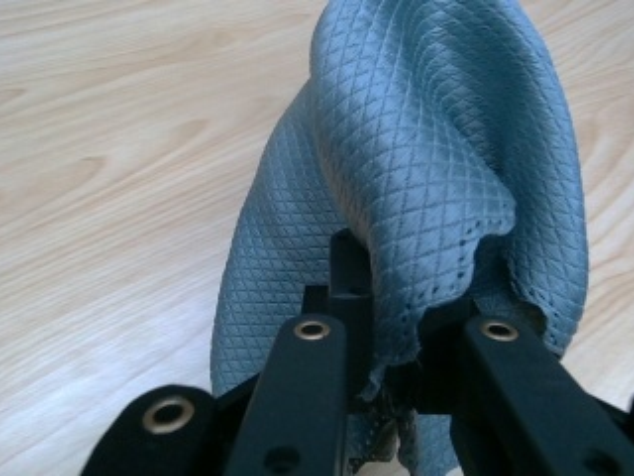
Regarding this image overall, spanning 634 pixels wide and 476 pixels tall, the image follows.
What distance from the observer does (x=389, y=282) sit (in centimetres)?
7.8

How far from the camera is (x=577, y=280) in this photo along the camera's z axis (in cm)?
8.7

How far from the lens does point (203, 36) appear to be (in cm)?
25.1

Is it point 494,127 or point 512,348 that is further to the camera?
point 494,127

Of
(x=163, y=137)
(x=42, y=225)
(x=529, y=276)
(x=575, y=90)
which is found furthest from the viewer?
(x=575, y=90)

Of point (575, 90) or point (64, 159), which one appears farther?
point (575, 90)

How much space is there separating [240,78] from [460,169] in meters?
0.182

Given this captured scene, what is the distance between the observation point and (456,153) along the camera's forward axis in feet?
0.269

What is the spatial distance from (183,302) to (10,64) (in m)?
0.172

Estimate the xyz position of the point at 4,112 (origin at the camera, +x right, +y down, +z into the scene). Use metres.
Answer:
(-0.148, -0.060, 0.210)

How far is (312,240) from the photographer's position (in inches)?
4.16

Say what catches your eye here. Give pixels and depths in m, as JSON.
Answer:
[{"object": "cloth", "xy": [422, 187], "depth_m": 0.078}]

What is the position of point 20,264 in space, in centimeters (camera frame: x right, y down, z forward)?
(-11.2, 1.0, 16.7)

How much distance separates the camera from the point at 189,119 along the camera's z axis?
21.4cm

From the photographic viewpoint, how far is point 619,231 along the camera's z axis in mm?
189

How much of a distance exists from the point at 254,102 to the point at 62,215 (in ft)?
0.340

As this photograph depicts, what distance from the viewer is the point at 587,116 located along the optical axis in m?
0.231

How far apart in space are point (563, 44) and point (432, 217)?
26.5 cm
